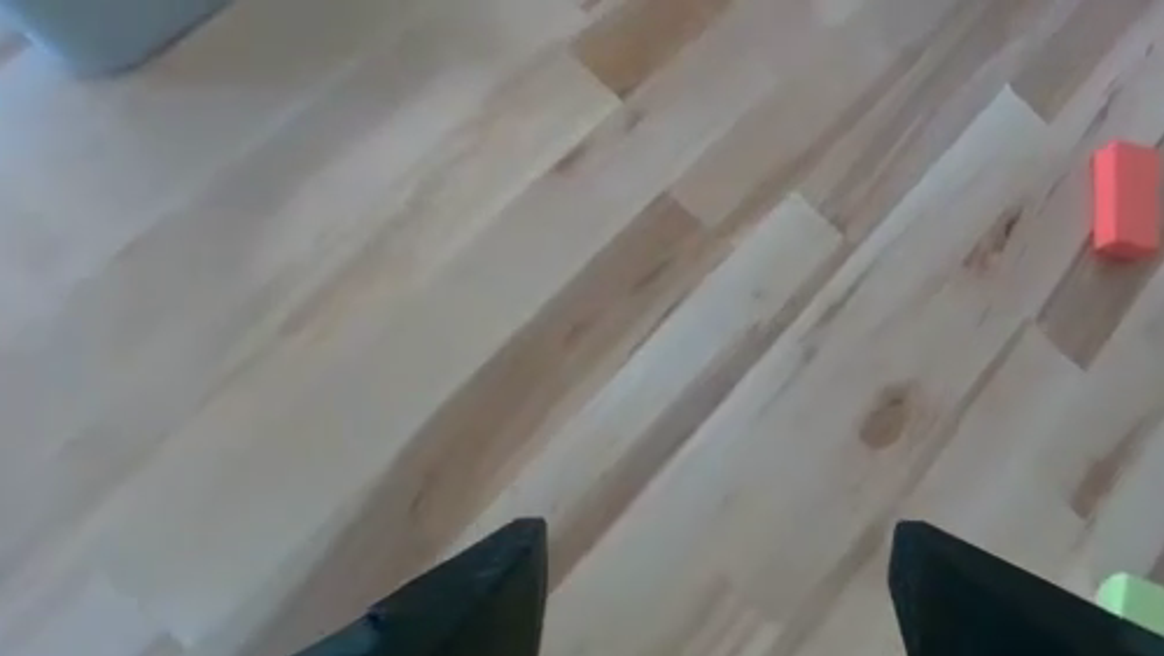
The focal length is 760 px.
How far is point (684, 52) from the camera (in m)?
0.373
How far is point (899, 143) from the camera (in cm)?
39.1
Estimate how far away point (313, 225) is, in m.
0.320
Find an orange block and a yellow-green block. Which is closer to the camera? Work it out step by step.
Orange block: at (1123, 164), depth ≈ 40.7 cm
Yellow-green block: at (1130, 594), depth ≈ 35.5 cm
Compare the depths: 35.5 < 40.7
Closer to the camera: yellow-green block
